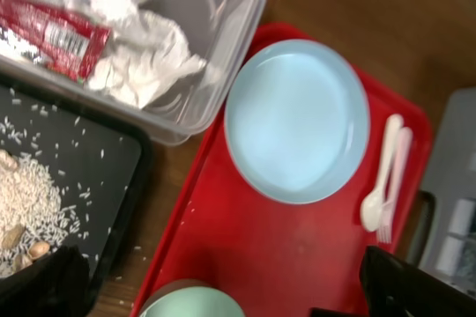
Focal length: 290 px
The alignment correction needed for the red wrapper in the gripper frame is 130 mm to the left and 58 mm up.
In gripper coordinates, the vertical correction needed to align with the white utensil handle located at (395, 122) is 51 mm down.
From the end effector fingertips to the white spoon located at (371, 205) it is 337 mm.
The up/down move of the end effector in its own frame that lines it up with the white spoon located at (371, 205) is 146 mm down.
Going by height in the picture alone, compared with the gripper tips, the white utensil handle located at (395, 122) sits higher.
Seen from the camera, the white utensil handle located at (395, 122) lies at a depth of 378 mm.
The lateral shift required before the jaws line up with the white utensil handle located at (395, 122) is 228 mm to the right.
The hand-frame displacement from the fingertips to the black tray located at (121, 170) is 104 mm to the left, 66 mm down and 184 mm forward.
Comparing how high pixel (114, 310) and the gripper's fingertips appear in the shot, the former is lower.
